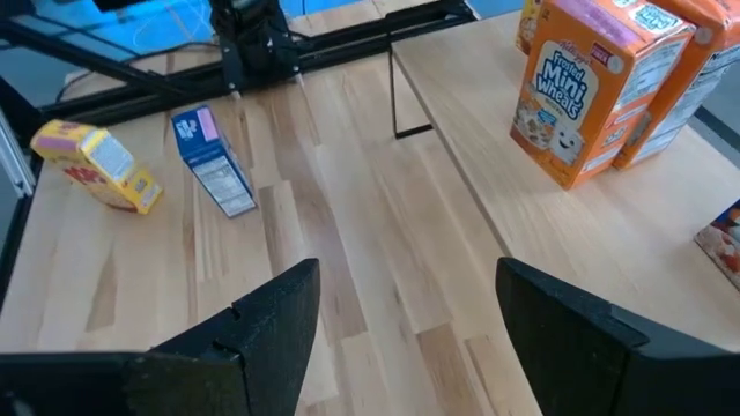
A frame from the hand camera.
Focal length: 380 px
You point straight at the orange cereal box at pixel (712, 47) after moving 0.175 m right and 0.067 m up.
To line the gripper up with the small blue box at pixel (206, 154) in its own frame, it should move 0.191 m left and 0.029 m down.
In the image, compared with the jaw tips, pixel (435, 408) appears lower.
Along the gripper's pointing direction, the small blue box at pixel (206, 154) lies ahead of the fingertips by 0.293 m.
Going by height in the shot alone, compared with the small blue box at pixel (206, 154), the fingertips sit lower.
